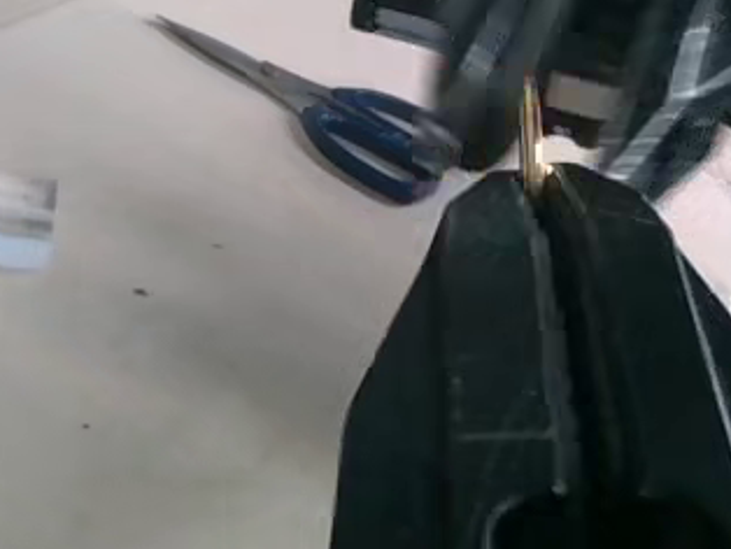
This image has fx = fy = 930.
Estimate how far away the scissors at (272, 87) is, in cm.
47.6
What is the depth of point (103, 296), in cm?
31.2
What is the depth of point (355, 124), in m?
0.450
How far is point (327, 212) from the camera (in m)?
0.399
